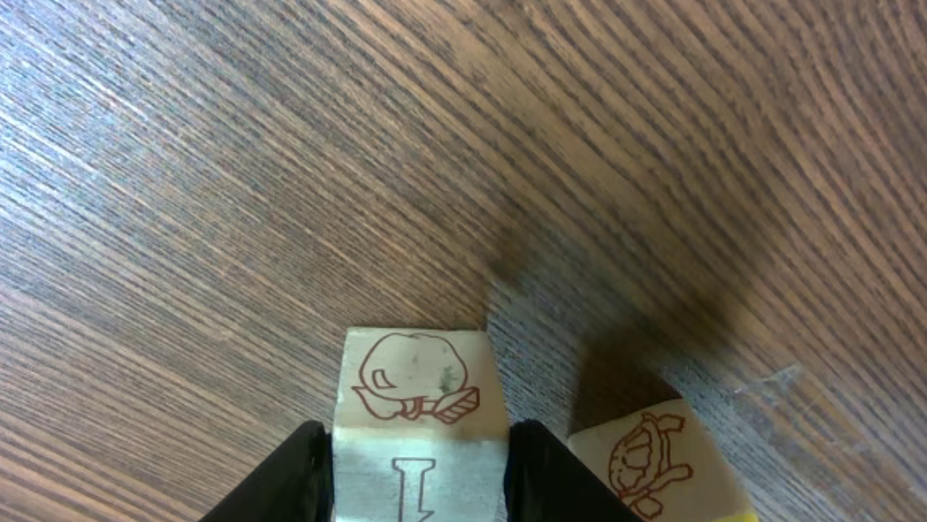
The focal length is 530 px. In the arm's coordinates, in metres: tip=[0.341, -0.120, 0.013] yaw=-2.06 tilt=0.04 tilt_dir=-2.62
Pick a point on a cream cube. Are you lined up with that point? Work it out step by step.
Cream cube: pixel (419, 429)
Where the gripper would land: (422, 448)
Gap right in the image ≈ -0.001 m
Gap up in the image ≈ 0.010 m
Image right, in the arm's axes = (cos(yaw), sin(yaw)) = (cos(-2.06), sin(-2.06)) = (-0.470, -0.883)
Image up, in the arm's axes = (-sin(yaw), cos(yaw)) = (0.883, -0.470)
Move = gap right × image right + gap up × image up = -0.001 × (-0.470, -0.883) + 0.010 × (0.883, -0.470) = (0.009, -0.004) m
Target = tip + move = (0.341, -0.120) + (0.009, -0.004) = (0.350, -0.124) m
Length of the move = √(0.009² + (-0.004)²) = 0.010 m
Lined up (within 0.02 m)? 0.010 < 0.02, so yes
